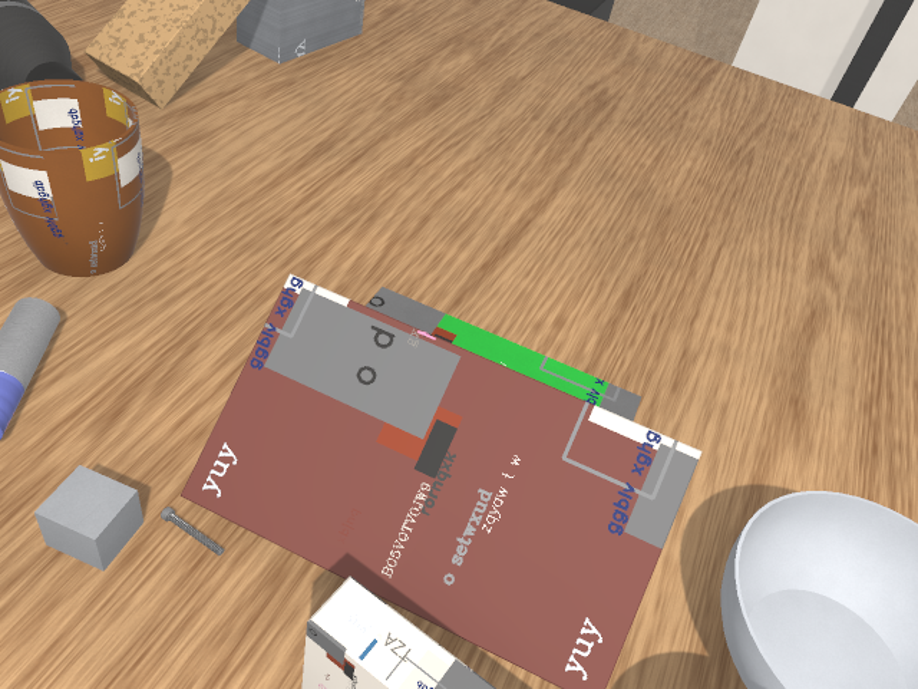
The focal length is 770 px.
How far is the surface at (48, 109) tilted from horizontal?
89°
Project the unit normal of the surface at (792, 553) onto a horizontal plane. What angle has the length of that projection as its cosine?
39°
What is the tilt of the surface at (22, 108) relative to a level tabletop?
89°
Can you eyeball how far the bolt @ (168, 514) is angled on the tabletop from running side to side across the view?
31°
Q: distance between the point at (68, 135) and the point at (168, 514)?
20.0 cm
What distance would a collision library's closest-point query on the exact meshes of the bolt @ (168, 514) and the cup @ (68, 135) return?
13.7 cm
